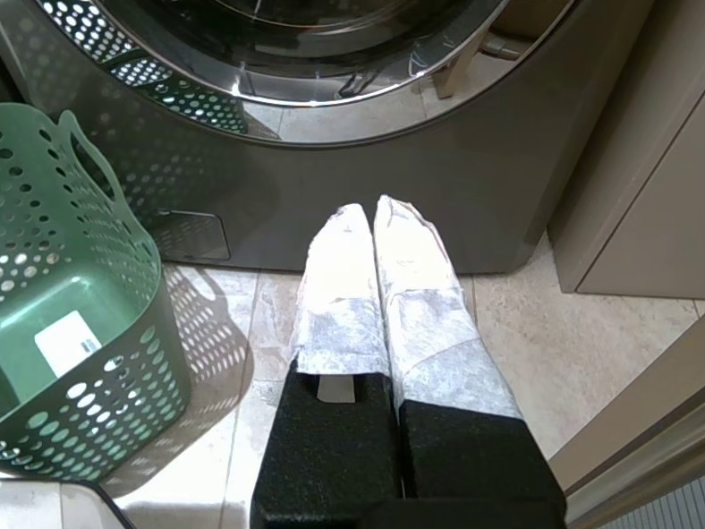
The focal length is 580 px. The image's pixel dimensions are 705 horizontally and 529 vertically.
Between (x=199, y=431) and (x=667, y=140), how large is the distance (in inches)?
25.96

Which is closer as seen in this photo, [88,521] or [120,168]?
[88,521]

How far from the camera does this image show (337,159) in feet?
2.24

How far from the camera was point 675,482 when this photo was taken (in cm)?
31.2

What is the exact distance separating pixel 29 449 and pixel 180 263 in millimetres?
409

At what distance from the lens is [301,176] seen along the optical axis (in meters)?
0.71

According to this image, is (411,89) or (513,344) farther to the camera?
(513,344)

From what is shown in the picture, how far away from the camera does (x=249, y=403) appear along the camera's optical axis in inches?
31.20

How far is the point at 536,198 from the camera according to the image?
0.74m

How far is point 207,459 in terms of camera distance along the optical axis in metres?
0.75

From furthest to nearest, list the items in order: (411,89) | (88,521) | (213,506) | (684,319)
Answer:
(684,319), (213,506), (411,89), (88,521)

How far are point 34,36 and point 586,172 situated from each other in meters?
0.68

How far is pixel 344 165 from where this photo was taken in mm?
693

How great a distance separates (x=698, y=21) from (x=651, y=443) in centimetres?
39.1

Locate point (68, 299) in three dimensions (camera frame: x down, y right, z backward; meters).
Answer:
(0.052, -0.426, -0.853)

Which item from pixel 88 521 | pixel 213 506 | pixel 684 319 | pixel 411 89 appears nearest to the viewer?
pixel 88 521

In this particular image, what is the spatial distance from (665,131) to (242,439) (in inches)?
24.33

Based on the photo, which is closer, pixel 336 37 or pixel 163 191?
pixel 336 37

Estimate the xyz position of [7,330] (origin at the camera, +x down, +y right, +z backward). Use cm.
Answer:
(9.6, -50.0, -82.1)

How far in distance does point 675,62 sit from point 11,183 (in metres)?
0.79

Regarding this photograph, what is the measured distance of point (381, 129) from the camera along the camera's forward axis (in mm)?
628

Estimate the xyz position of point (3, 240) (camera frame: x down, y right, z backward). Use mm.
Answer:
(-33, -479, -772)

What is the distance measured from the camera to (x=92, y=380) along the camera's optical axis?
1.779ft
